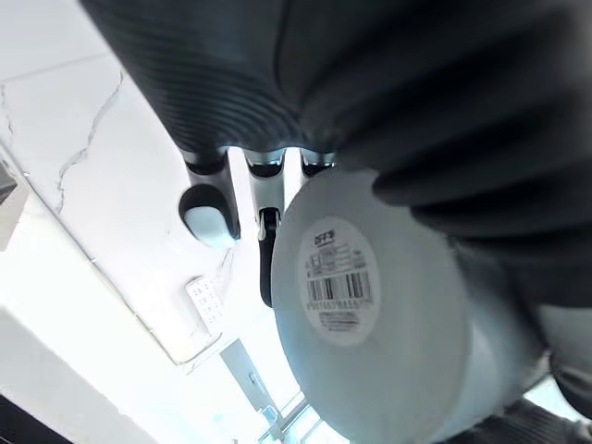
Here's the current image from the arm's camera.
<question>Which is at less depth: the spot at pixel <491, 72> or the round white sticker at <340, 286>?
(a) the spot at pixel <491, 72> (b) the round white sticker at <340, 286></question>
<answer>(a)</answer>
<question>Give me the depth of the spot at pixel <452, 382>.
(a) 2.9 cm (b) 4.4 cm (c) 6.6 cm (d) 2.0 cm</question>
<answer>(c)</answer>
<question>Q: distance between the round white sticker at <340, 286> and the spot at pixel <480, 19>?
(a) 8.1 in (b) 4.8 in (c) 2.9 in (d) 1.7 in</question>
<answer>(c)</answer>
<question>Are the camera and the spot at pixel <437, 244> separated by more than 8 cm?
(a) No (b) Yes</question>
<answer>(a)</answer>
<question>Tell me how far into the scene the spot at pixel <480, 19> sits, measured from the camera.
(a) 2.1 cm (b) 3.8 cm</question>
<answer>(b)</answer>
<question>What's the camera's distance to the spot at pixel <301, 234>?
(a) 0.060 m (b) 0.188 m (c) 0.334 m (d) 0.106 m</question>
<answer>(d)</answer>
